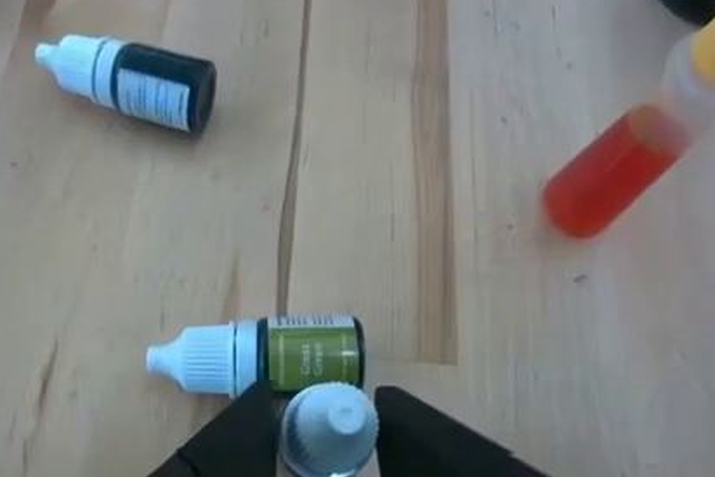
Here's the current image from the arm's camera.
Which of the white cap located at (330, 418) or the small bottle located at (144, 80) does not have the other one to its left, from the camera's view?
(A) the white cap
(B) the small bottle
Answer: (B)
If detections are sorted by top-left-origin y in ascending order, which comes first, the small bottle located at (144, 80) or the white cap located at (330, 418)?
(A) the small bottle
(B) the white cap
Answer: (A)
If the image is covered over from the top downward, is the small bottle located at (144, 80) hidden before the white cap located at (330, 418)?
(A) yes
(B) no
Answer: (A)
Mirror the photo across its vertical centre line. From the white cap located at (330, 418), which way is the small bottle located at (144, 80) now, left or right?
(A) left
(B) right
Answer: (B)
